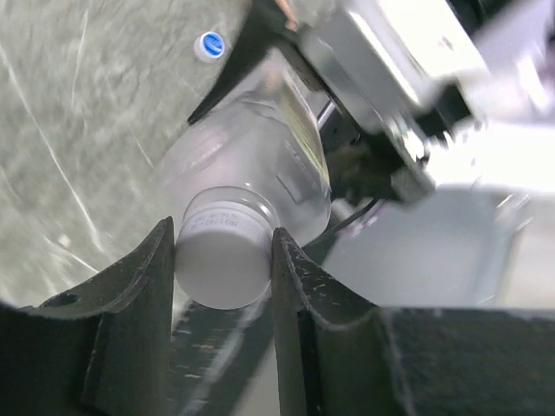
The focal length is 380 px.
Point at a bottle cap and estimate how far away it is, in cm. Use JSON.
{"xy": [208, 44], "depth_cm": 41.4}
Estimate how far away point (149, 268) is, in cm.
9.7
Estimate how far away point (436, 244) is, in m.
0.646
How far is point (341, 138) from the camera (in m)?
0.505
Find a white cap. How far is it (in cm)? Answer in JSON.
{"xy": [223, 246], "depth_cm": 11.5}
